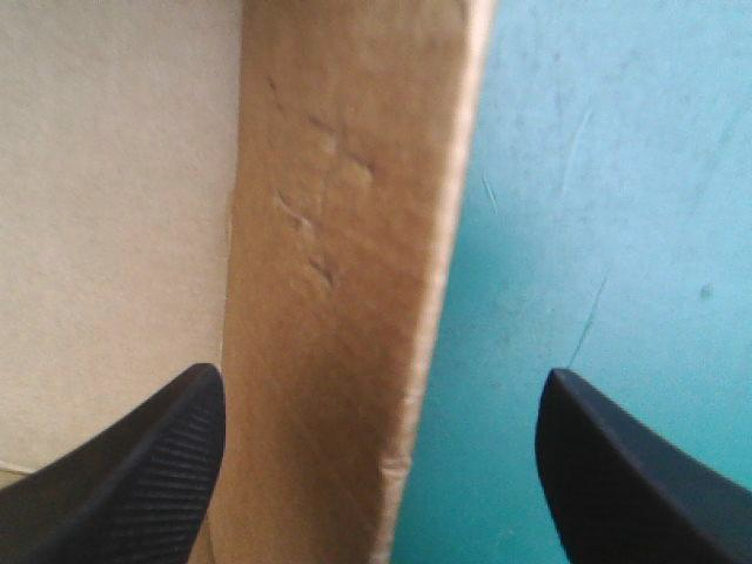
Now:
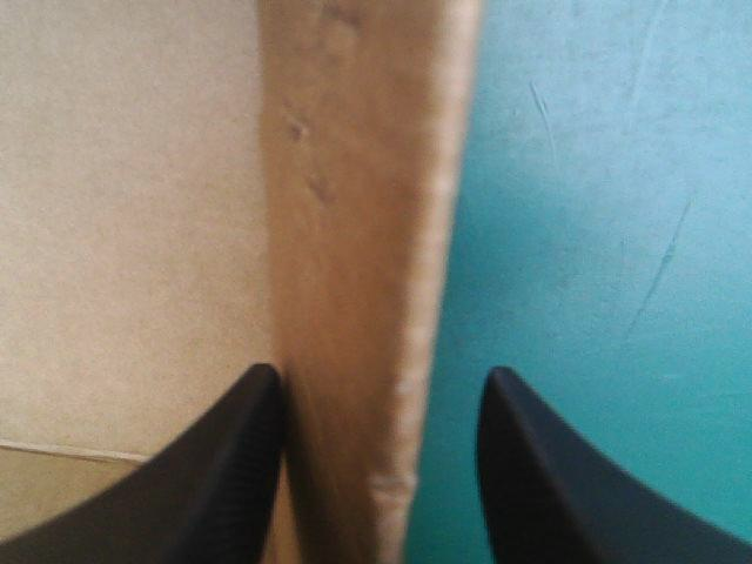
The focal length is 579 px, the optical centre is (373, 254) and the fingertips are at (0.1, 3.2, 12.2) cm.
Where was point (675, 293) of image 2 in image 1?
[594, 353]
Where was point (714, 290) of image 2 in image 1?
[626, 353]
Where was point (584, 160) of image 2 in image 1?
[524, 240]
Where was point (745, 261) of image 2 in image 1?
[649, 330]
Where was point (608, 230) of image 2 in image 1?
[542, 299]
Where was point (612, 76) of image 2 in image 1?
[546, 175]
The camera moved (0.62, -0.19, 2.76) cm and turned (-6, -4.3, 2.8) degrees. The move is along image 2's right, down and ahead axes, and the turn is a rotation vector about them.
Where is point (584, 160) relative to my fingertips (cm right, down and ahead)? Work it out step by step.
Match in image 1: (524, 240)
Lens distortion: small, but the shift is too small to rely on once the turn is undone
Estimated depth ≈ 14.7 cm
Right of the camera = (x - centre x) · depth / focal length = (584 - 373) · 14.7 / 579 = 5.4 cm
Down from the camera = (y - centre y) · depth / focal length = (160 - 254) · 14.7 / 579 = -2.4 cm
Offset = (right, down, depth) - fingertips = (5.4, -2.4, 14.7) - (0.1, 3.2, 12.2) = (5.3, -5.6, 2.5) cm
Between the fingers? no
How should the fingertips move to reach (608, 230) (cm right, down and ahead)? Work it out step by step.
Match in image 1: (542, 299)
Lens distortion: small, but the shift is too small to rely on once the turn is undone
Estimated depth ≈ 15.2 cm
Right of the camera = (x - centre x) · depth / focal length = (608 - 373) · 15.2 / 579 = 6.2 cm
Down from the camera = (y - centre y) · depth / focal length = (230 - 254) · 15.2 / 579 = -0.6 cm
Offset = (right, down, depth) - fingertips = (6.2, -0.6, 15.2) - (0.1, 3.2, 12.2) = (6.1, -3.8, 3.0) cm
Between the fingers? no
